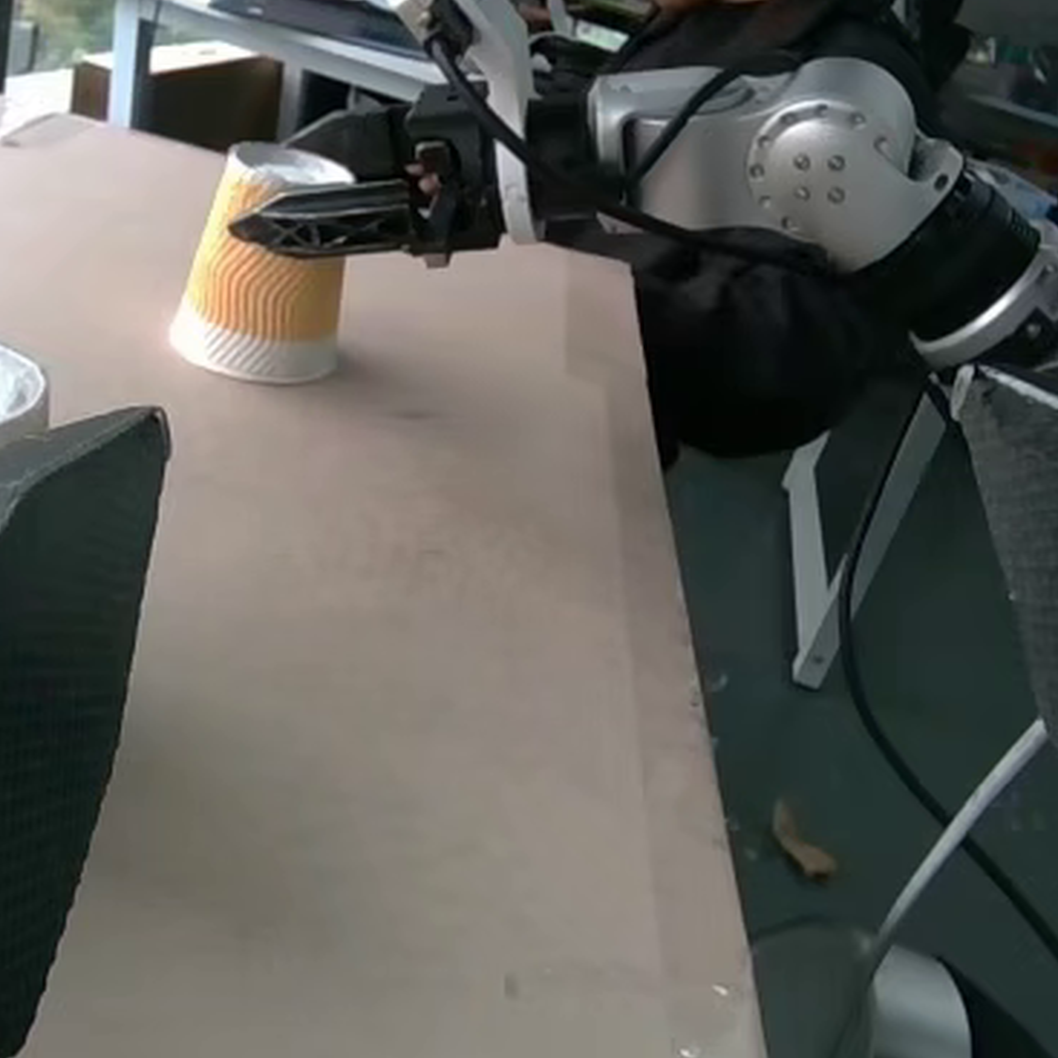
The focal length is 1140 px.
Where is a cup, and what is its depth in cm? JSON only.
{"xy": [258, 318], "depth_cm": 46.1}
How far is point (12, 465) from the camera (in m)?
0.08
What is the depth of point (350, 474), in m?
0.42
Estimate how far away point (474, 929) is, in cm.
25.1
